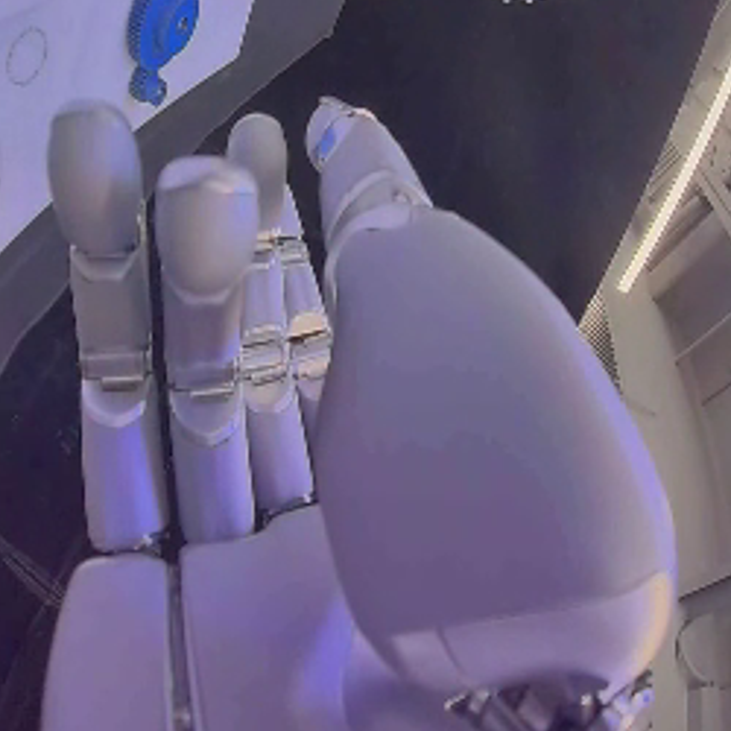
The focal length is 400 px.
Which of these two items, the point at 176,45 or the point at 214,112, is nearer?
the point at 176,45

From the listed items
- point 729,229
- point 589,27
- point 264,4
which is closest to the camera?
point 264,4

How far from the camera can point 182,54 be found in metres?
0.25

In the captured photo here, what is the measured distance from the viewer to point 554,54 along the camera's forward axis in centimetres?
89.5

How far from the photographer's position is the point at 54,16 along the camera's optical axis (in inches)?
4.63

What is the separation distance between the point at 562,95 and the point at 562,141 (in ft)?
0.39

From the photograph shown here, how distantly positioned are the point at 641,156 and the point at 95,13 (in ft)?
4.67

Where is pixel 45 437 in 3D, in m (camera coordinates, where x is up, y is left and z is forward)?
(-0.133, 0.578, 0.590)

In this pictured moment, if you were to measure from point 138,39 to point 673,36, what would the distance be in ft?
4.80

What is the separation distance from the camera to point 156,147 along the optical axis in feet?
0.96

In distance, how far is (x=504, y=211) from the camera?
3.794ft

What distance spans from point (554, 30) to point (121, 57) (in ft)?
3.74

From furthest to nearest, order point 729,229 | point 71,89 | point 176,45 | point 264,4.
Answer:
point 729,229
point 264,4
point 176,45
point 71,89

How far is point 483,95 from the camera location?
3.204ft

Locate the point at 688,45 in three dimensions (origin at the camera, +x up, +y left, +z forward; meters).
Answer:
(0.784, -1.075, 0.831)

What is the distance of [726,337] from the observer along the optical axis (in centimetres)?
207.1

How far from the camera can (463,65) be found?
0.94 metres

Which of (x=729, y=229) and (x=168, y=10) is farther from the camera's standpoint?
(x=729, y=229)

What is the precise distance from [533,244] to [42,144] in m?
1.29

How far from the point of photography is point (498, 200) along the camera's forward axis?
3.734 feet

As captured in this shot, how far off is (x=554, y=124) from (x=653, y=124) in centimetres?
37.7

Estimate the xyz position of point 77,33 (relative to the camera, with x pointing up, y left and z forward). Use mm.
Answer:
(126, 152, 139)
